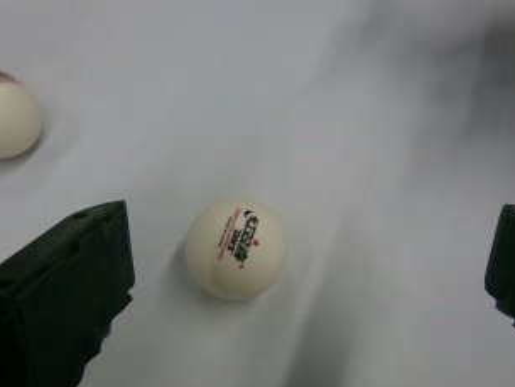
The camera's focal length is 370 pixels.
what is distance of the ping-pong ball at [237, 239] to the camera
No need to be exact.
0.13 m.
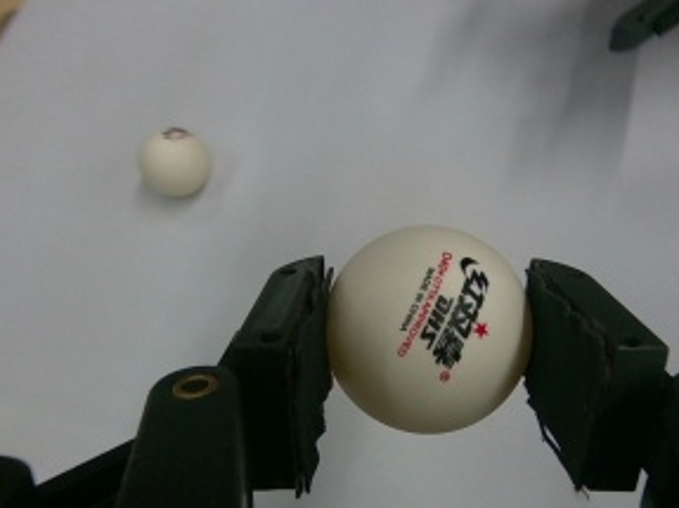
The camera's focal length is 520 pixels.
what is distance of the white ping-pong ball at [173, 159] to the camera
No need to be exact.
0.29 m.
